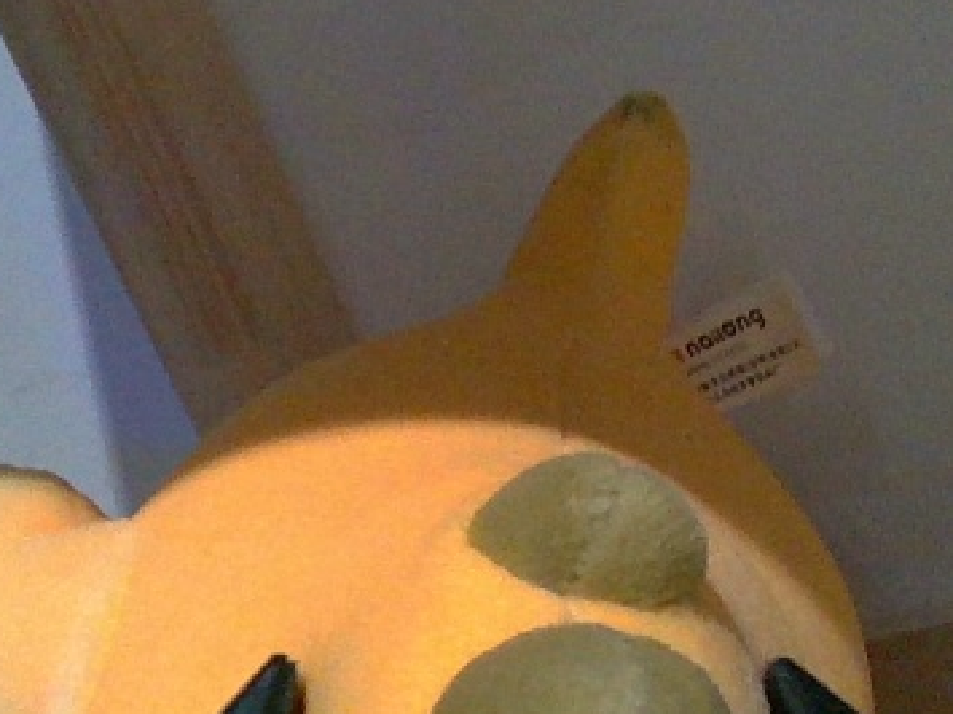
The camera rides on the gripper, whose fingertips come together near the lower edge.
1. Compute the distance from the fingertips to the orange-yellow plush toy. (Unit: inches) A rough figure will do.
Approximately 1 inch.
